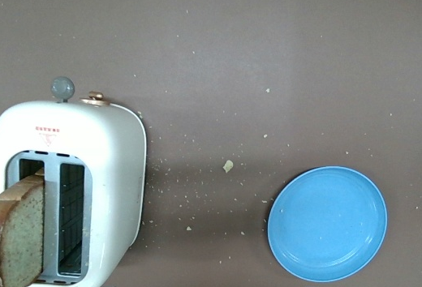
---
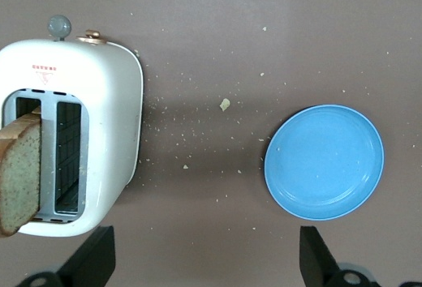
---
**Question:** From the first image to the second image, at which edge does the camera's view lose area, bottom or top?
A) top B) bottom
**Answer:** A)

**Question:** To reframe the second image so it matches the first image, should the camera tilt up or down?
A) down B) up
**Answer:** B)

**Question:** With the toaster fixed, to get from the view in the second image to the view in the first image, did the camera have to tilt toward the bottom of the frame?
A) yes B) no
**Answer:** B)

